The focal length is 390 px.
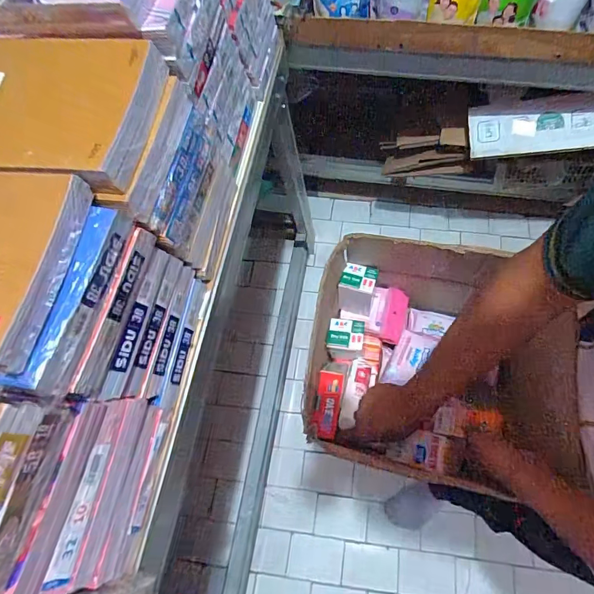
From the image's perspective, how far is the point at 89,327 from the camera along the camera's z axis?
15.28 inches

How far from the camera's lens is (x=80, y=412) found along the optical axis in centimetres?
39.9

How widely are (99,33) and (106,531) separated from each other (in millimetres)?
510

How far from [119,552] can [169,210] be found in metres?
0.355

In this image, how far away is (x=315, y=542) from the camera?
118.5cm

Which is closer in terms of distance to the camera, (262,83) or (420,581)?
(262,83)

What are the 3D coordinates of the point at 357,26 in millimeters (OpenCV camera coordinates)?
(120, -538, 695)

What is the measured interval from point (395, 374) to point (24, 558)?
1.727 ft

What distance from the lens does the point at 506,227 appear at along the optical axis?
132.5 centimetres

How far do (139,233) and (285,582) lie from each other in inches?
43.24

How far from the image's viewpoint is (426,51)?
0.706m

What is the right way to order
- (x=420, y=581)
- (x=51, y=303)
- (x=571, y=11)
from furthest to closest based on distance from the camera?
(x=420, y=581), (x=571, y=11), (x=51, y=303)

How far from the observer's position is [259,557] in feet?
3.933

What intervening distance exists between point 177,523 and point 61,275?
1060mm

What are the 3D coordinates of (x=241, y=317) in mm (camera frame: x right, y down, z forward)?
(-172, 50, 1384)

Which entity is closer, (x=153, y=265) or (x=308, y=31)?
(x=153, y=265)

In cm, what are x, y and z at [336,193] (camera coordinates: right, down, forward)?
(15.9, -41.3, 146.4)

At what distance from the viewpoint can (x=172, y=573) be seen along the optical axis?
3.887 feet

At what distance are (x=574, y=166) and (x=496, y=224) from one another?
0.374 meters

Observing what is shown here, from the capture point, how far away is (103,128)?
20.98 inches

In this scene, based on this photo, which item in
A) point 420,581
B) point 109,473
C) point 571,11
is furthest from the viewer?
point 420,581

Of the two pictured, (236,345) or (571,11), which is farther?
(236,345)

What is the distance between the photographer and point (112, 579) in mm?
462
